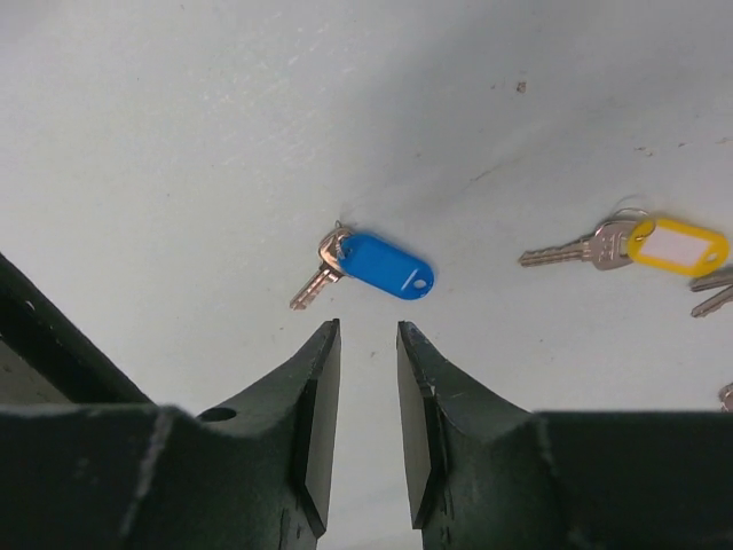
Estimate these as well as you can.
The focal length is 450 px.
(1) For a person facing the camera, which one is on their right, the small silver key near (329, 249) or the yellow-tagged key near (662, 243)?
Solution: the small silver key
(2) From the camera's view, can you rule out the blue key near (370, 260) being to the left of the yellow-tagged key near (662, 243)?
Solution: no
